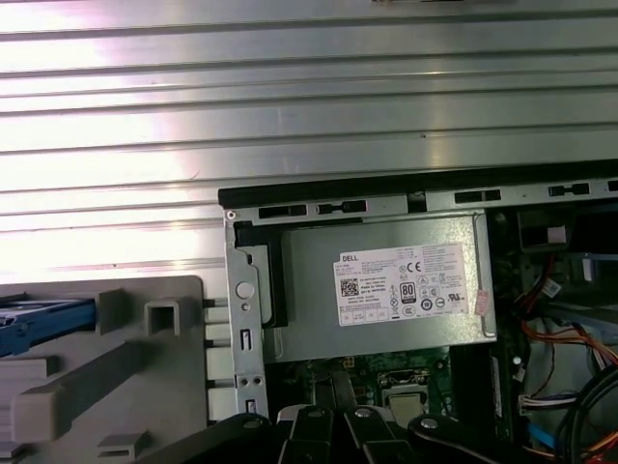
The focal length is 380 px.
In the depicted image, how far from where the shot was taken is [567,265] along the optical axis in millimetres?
372

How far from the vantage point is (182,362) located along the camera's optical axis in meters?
0.370

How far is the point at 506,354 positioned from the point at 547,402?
2.01 inches

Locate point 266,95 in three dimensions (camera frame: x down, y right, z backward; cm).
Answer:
(-14.3, -4.4, -38.6)

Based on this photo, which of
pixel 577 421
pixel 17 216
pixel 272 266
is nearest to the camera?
pixel 272 266

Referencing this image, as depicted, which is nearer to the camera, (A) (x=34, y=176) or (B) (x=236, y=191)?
(B) (x=236, y=191)

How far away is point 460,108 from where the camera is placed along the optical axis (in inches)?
15.37

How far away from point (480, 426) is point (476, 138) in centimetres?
28.1

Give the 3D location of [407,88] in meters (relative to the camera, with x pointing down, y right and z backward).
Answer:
(-0.152, 0.100, -0.390)

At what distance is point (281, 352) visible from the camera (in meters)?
0.221

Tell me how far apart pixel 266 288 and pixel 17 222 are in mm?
319

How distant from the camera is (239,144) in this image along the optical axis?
0.384 meters

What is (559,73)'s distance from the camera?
39.4 cm

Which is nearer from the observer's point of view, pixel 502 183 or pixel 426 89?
pixel 502 183

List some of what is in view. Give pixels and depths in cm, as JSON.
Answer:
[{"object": "disk", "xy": [42, 325], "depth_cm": 26.6}]

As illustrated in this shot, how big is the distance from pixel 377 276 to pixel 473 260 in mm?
58

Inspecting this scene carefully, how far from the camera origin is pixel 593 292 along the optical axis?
37.2cm

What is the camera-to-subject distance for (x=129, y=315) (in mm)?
370
